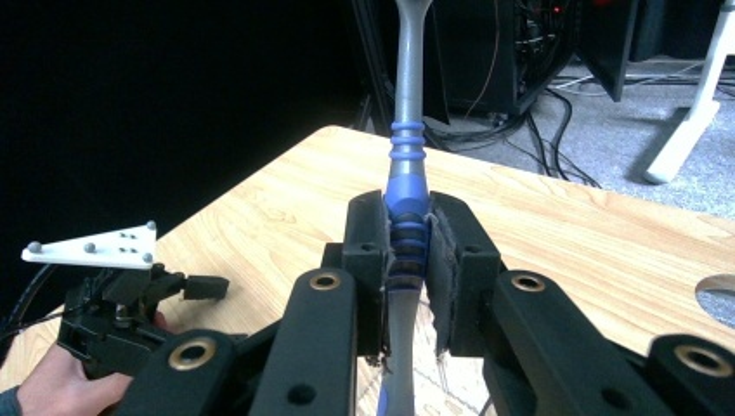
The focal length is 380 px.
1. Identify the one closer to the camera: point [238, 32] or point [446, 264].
point [446, 264]
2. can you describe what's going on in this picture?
a black two-fingered gripper is holding a long grey and blue handled object above a light wood table. at the left, a hand holds another black gripper device with a white plate with grey balls on it. behind the table there's grey carpet with dark cables and some black equipment.
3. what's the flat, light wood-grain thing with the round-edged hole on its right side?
a wooden tabletop
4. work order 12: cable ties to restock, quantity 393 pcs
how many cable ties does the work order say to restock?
393 pcs
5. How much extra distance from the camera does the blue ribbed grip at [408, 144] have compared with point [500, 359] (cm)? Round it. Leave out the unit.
3
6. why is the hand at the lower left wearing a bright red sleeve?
the sleeve isn't red, it's a dark blue-teal color.
